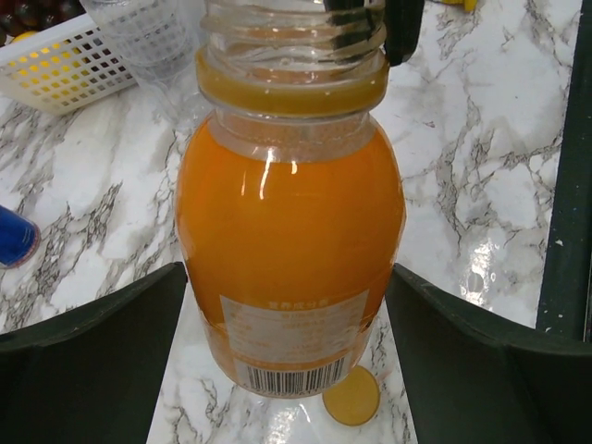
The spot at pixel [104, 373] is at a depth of 90 millimetres.
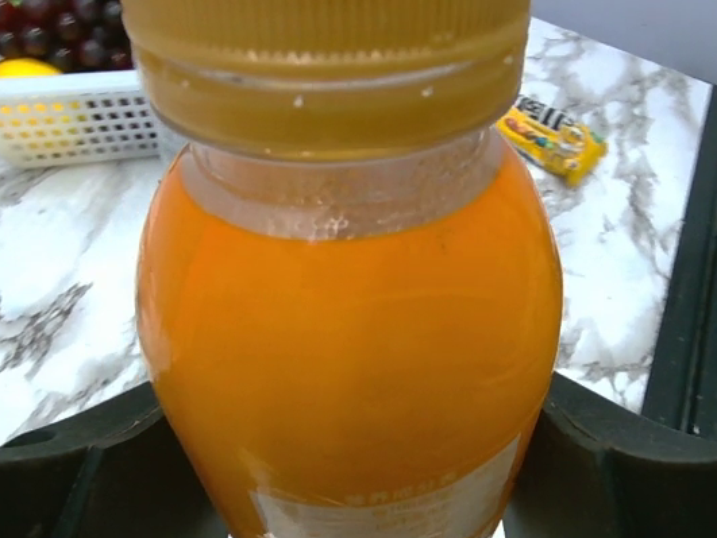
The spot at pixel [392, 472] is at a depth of 61 millimetres.
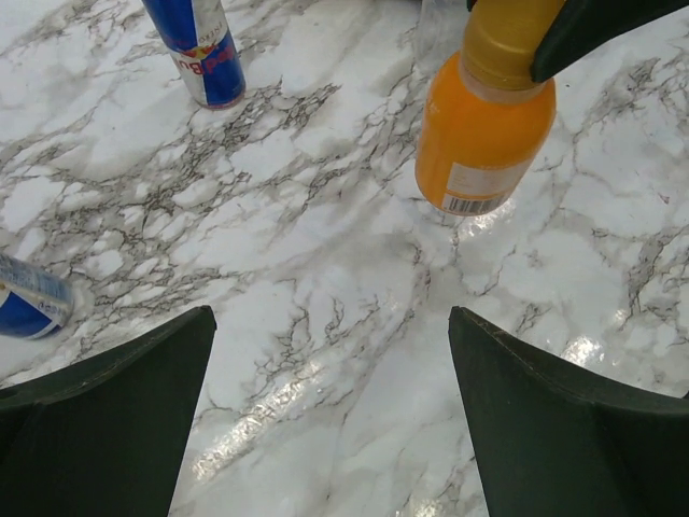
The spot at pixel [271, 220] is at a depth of 353 millimetres.
